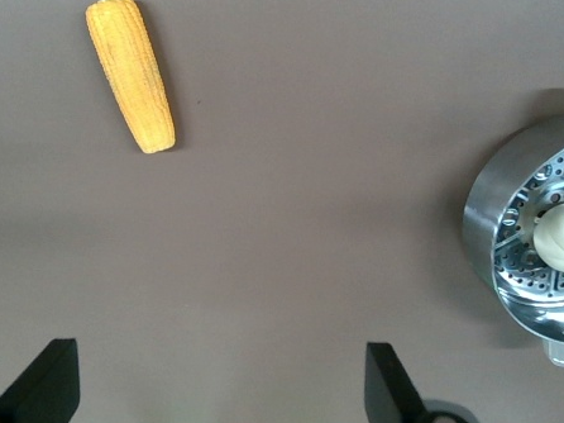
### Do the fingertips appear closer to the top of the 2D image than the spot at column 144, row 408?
yes

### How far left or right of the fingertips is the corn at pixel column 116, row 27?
11.8cm left

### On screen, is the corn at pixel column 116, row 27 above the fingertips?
yes

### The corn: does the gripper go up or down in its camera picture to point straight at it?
up

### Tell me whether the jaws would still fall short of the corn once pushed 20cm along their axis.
yes

